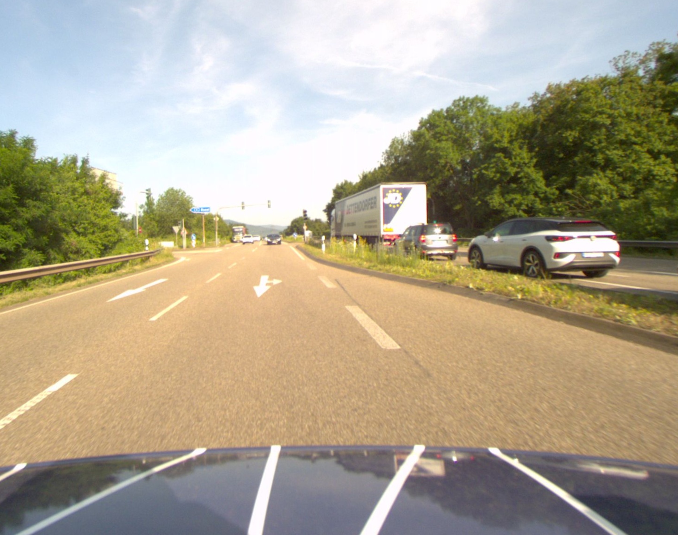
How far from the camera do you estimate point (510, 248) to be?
41.5 feet

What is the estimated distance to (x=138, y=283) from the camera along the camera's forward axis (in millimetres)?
14507

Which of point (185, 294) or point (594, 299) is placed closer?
point (594, 299)

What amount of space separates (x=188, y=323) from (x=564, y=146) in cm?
3846

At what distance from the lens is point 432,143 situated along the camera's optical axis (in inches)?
1775

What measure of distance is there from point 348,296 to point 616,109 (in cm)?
3409

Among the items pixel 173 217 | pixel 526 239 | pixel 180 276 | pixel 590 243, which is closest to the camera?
pixel 590 243

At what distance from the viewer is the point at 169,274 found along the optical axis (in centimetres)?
1749

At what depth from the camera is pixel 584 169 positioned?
1415 inches

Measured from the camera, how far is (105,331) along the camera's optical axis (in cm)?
714

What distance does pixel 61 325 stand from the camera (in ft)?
25.0

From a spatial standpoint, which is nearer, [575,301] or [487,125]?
[575,301]

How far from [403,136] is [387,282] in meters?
50.0

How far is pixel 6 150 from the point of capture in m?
14.2

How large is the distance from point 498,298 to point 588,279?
450 centimetres

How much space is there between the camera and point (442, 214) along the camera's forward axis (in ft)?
173

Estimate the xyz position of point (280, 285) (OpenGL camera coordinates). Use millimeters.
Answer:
(-1888, -544, -13041)

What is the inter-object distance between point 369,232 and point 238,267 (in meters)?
9.89

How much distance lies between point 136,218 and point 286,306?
30.8 metres

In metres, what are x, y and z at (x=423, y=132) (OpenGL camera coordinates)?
(8.63, 14.44, -45.88)

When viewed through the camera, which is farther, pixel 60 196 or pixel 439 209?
pixel 439 209

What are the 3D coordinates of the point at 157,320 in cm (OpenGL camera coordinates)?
(-363, -105, -806)

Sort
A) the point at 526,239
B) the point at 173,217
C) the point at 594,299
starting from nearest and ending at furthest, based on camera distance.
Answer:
the point at 594,299, the point at 526,239, the point at 173,217
